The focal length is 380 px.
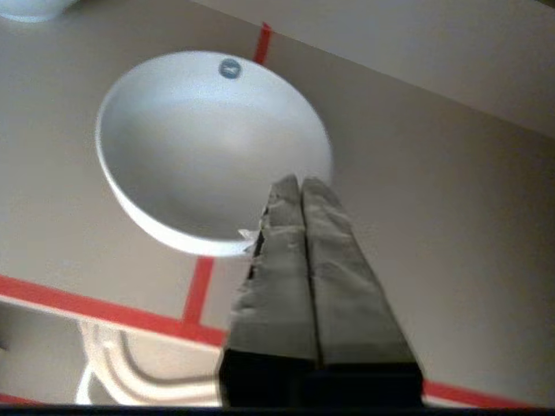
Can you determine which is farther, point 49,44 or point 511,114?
point 511,114

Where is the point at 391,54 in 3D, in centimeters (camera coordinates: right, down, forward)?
(9.6, -12.9, 31.9)

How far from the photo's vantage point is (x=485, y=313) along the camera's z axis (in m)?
0.260

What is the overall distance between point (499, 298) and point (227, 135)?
22.1 centimetres

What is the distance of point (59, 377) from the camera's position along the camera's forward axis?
50.5 centimetres

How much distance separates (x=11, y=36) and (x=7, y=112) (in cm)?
6.1

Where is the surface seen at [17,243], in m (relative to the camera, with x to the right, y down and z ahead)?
(-0.135, 0.018, 0.189)

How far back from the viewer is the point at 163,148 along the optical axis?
8.26 inches

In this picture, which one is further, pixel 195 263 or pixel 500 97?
pixel 500 97

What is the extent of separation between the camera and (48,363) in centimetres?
50.9

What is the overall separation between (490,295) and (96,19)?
0.344m

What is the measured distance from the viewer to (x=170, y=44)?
27.8 cm

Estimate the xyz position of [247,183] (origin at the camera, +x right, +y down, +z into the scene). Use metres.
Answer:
(-0.018, -0.015, 0.223)

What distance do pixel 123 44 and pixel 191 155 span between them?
0.371 feet

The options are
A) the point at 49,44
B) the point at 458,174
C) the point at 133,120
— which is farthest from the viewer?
the point at 458,174

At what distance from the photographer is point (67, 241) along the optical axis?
0.198 meters

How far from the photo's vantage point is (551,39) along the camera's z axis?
0.290 m

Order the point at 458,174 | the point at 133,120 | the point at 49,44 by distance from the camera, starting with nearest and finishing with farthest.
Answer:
the point at 133,120 < the point at 49,44 < the point at 458,174

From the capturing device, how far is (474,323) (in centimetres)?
25.4

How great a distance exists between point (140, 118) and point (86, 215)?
0.063 metres

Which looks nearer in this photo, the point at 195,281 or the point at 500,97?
the point at 195,281

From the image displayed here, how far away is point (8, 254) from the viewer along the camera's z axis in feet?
0.611

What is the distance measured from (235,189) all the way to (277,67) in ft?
0.430
